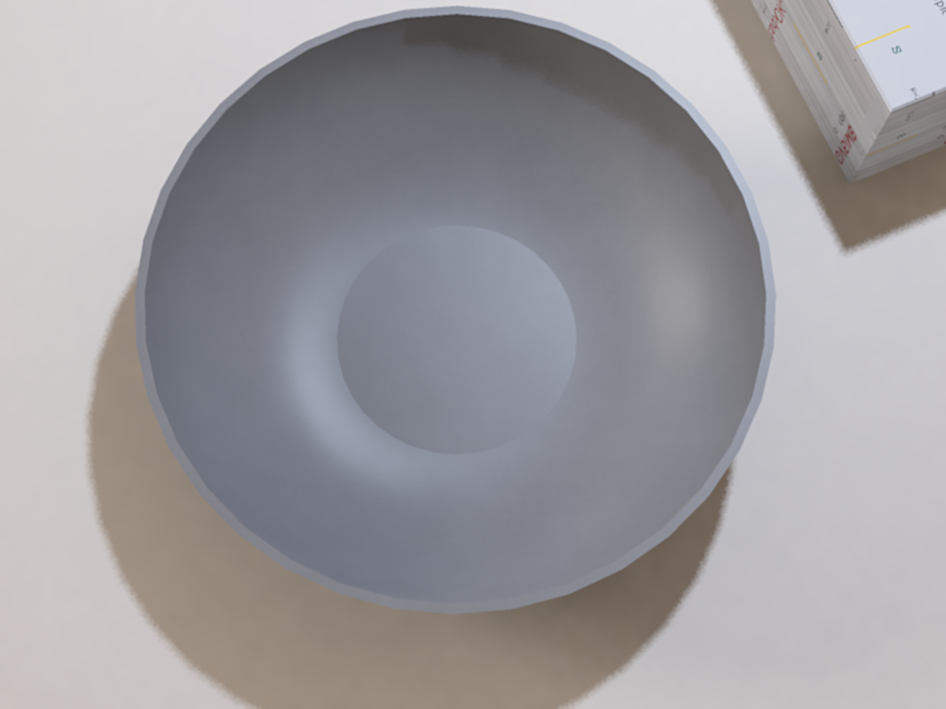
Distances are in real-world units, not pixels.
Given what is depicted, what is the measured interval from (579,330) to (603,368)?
0.051 ft

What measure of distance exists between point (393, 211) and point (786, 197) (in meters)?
0.136

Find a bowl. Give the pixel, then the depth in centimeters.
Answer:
[455,309], 55.4 centimeters

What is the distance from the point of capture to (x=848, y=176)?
22.39 inches

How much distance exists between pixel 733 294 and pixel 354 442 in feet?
0.433

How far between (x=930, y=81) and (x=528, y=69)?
12.9cm

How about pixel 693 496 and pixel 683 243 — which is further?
pixel 683 243

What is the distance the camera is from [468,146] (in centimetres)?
56.3

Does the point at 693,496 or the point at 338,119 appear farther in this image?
the point at 338,119

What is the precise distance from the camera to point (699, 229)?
0.538m

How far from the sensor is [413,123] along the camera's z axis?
56.0cm

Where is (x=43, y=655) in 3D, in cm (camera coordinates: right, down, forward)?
(-13.7, 9.6, 52.5)

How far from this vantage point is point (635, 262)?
1.811ft

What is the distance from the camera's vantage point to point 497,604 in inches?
18.88

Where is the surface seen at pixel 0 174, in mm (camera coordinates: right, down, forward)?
(-164, -62, 573)

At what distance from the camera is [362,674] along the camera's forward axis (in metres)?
0.523

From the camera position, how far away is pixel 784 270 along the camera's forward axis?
56.3 cm

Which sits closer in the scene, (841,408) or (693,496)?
(693,496)
